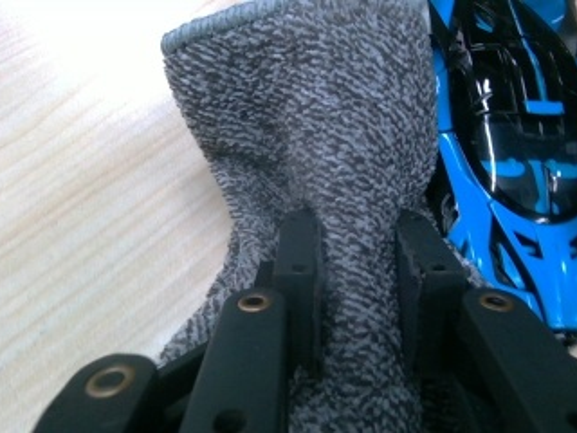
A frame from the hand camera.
**Question:** What's the spatial distance between the grey cloth at [312, 136] and the spot at pixel [255, 141]?
**Answer:** 0.018 metres

**Question:** What depth would a depth sensor at the camera report for the grey cloth at [312, 136]?
**Answer:** About 0.083 metres from the camera.

**Question:** Any idea how far the spot at pixel [2, 296] is from the spot at pixel [293, 329]?
**Answer:** About 0.101 metres.

**Question:** Which of these is closer to the viewer: the spot at pixel [412, 257] or the spot at pixel [132, 24]?
**Answer:** The closer one is the spot at pixel [412, 257].

**Question:** does the spot at pixel [255, 141] sit further than 0.2 metres away from the lens
Reply YES or NO.
**Answer:** NO

**Question:** Estimate depth: the spot at pixel [96, 64].
**Answer:** Somewhere near 0.166 metres.

**Question:** hey which is further back, the spot at pixel [550, 134] or the spot at pixel [293, 329]
**Answer:** Looks like the spot at pixel [550, 134].

